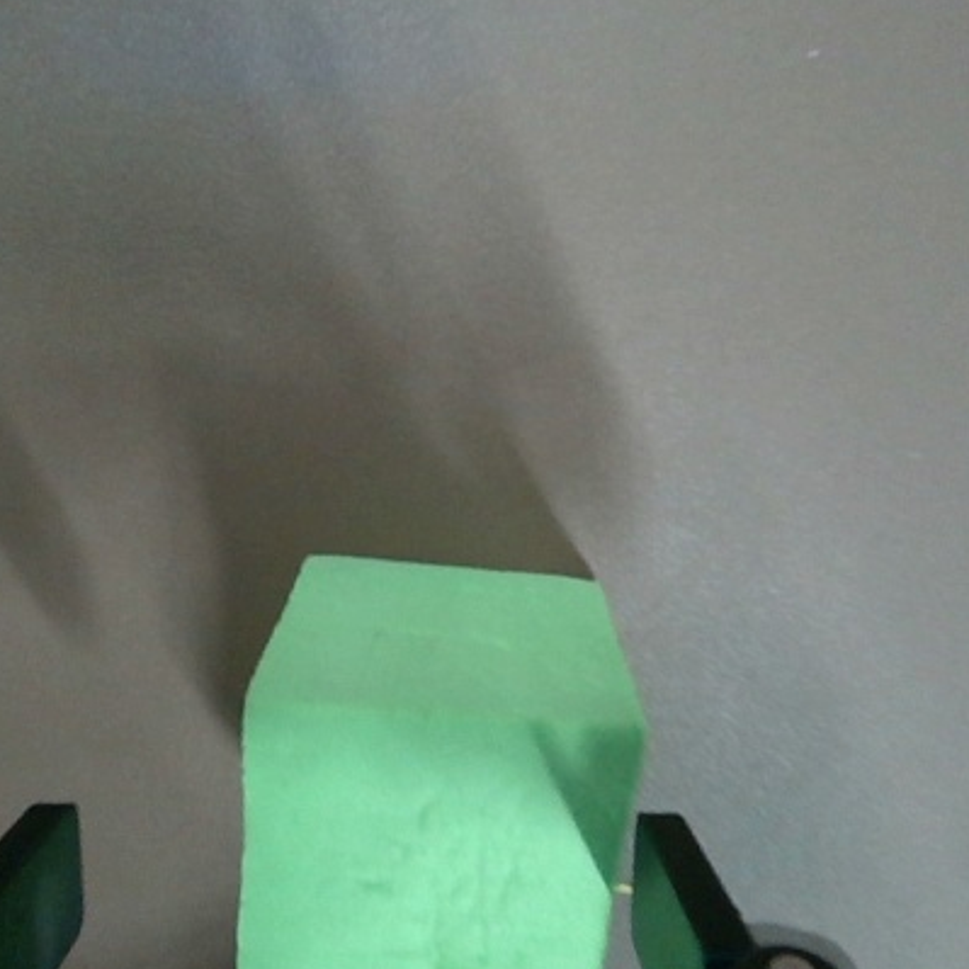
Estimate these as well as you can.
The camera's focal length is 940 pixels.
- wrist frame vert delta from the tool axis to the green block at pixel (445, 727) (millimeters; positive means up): 33
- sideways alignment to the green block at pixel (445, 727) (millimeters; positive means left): -14
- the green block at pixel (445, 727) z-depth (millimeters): 136
